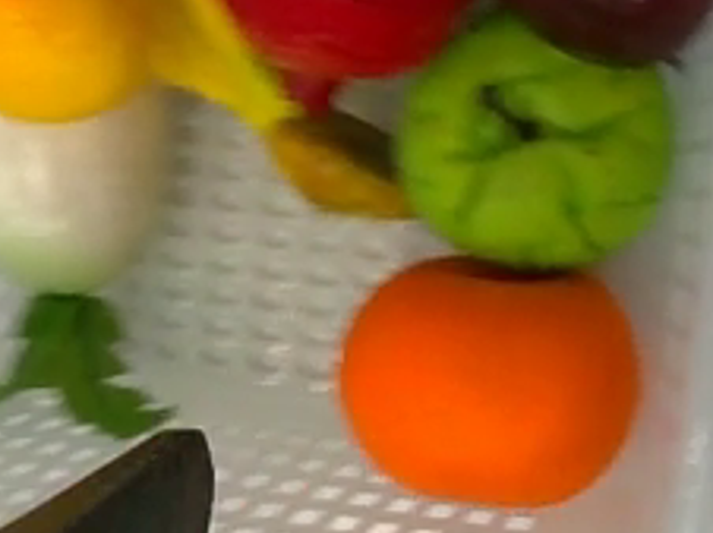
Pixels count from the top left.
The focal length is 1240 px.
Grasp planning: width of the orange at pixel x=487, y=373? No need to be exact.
7 centimetres
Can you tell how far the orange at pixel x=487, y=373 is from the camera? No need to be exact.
28 centimetres
